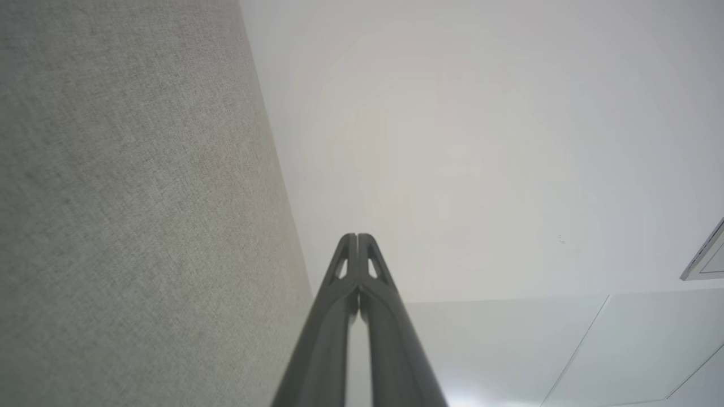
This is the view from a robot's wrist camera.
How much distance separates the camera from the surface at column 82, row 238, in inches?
about 5.0 in
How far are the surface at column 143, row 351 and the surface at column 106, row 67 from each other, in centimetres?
about 16.1 cm
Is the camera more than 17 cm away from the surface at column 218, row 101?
yes
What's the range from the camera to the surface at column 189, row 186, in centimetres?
about 20.1 cm
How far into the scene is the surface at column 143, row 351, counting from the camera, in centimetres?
about 15.8 cm
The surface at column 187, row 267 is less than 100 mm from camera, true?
no
